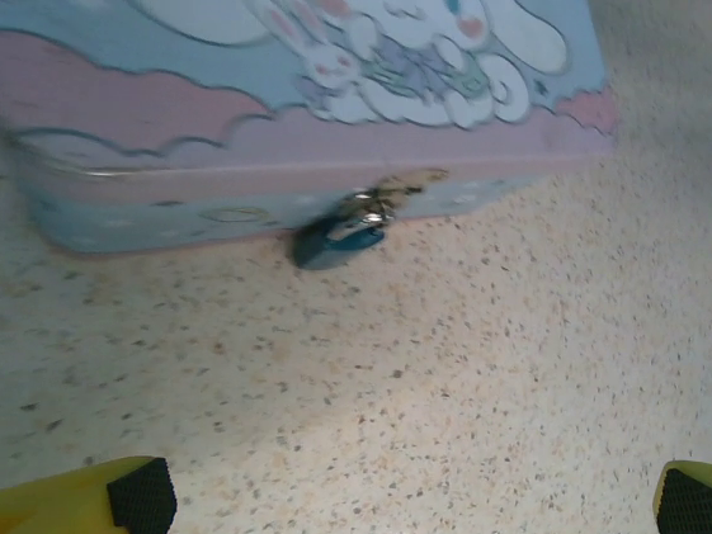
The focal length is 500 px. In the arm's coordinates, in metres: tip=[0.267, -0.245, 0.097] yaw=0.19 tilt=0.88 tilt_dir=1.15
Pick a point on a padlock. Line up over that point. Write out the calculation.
Padlock: at (336, 239)
Spot straight below the gripper: (265, 453)
Error right in the picture ≈ 0.009 m
Error up in the picture ≈ 0.067 m
Picture right, in the arm's axes = (cos(yaw), sin(yaw)) = (cos(0.19), sin(0.19)) = (0.982, 0.189)
Picture up, in the arm's axes = (-sin(yaw), cos(yaw)) = (-0.189, 0.982)
Move = error right × picture right + error up × picture up = 0.009 × (0.982, 0.189) + 0.067 × (-0.189, 0.982) = (-0.004, 0.067) m
Target = tip + move = (0.267, -0.245) + (-0.004, 0.067) = (0.263, -0.178) m
Distance to move = √((-0.004)² + 0.067²) = 0.067 m
Already lined up (within 0.02 m)? 0.067 ≥ 0.02, so no
